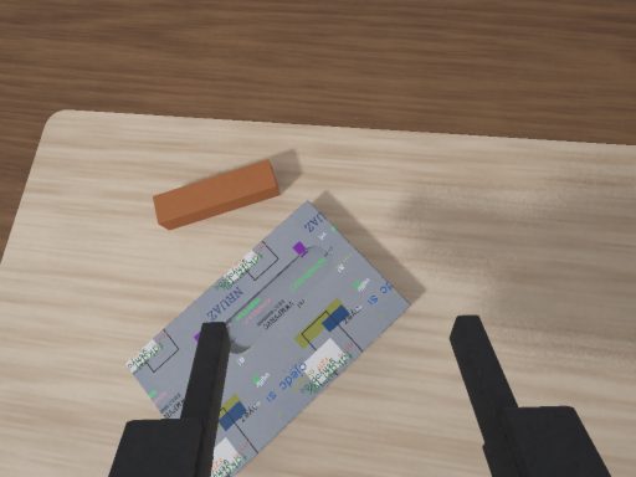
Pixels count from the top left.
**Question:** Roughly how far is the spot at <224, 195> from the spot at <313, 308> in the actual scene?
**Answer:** approx. 7.4 cm

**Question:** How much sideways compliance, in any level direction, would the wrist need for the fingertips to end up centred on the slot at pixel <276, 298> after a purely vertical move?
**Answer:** approx. 3.7 cm

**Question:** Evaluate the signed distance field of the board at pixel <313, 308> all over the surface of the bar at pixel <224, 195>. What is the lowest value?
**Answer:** approx. 1.6 cm

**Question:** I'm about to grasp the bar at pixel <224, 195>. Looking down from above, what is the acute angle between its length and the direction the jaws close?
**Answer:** approx. 15°

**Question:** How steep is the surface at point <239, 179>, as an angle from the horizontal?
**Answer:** approx. 0°

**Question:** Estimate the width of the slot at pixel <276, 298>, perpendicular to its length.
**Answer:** approx. 1.7 cm

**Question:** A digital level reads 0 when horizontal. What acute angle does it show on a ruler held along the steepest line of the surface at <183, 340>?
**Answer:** approx. 0°

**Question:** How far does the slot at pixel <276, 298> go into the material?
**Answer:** approx. 0.4 cm

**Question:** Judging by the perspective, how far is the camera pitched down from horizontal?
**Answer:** approx. 74°

